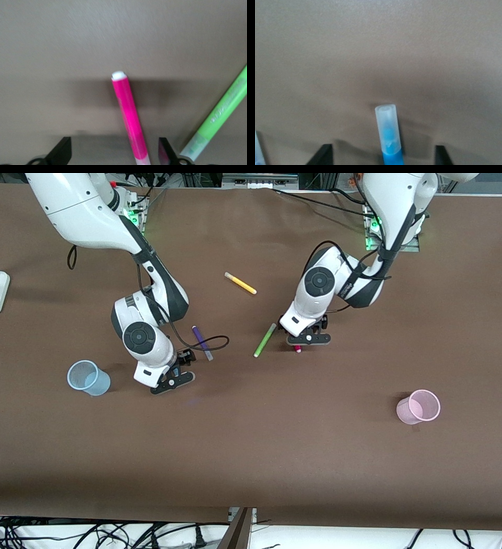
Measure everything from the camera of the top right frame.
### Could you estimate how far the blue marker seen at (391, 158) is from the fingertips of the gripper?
0.5 in

